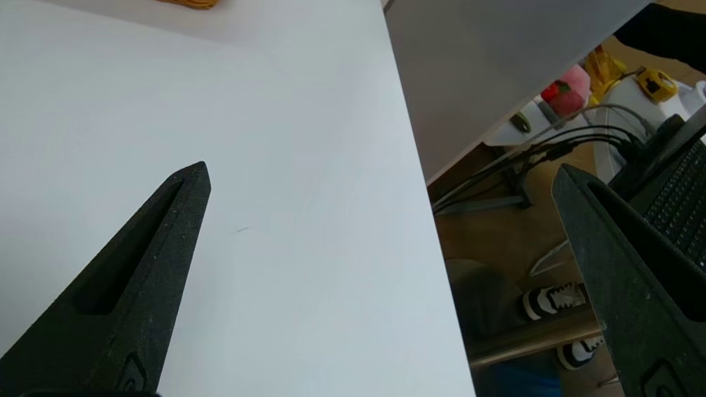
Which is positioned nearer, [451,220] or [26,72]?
[26,72]

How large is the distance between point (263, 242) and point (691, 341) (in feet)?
1.06

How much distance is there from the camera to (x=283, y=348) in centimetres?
33.5

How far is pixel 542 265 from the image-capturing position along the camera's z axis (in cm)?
157.9

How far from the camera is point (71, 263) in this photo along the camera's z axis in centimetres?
29.5

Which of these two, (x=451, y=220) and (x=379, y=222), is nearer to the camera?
(x=379, y=222)

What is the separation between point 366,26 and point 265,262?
0.35 m

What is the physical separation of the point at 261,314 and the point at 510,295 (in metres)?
1.29

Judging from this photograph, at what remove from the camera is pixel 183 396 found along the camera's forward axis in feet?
0.95

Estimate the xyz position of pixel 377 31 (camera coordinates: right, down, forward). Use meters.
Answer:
(0.031, -0.213, 0.576)

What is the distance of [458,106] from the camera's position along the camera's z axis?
0.96m

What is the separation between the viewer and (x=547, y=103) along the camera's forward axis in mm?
1118

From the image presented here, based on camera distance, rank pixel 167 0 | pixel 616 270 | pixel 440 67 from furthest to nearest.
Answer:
1. pixel 440 67
2. pixel 167 0
3. pixel 616 270

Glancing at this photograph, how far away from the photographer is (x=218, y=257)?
34.4 centimetres

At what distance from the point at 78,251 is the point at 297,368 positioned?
17.5 centimetres

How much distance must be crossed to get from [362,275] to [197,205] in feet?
0.97

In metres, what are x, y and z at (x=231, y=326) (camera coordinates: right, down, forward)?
(-0.088, 0.093, 0.325)

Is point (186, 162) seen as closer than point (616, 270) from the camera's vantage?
No

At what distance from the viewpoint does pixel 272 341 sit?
13.15 inches

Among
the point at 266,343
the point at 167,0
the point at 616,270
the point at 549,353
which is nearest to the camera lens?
the point at 616,270

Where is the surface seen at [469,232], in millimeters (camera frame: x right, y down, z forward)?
(388, 114, 1521)

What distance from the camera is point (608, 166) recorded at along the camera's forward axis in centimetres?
65.2

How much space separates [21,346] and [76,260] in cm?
27.1
